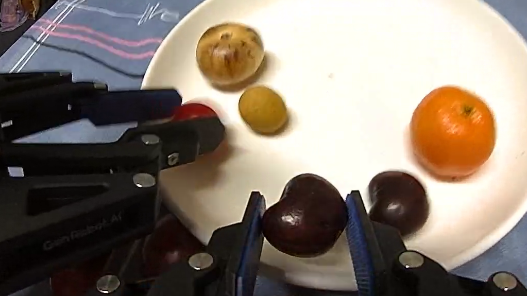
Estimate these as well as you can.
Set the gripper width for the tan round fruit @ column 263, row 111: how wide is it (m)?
0.029
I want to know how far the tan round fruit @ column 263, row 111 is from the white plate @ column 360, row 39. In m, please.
0.103
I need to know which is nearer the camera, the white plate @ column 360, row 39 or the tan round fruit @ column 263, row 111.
tan round fruit
